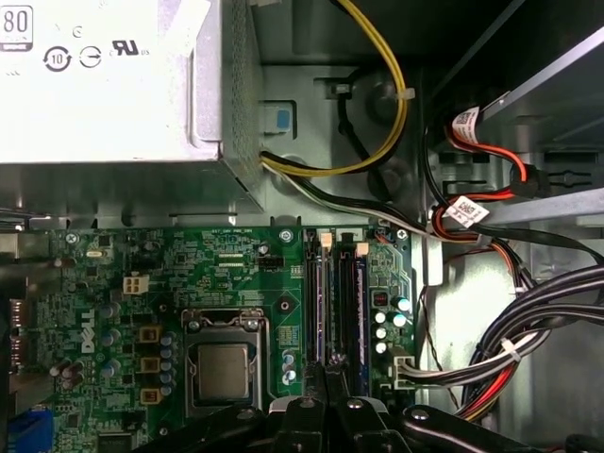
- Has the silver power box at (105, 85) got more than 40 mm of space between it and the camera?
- yep
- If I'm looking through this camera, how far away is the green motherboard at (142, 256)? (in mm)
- 232 mm
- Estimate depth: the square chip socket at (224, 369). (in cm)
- 22.5 cm
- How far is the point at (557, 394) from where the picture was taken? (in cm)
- 25.2 cm
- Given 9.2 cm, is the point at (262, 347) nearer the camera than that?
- nope
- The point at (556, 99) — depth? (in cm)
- 15.4 cm
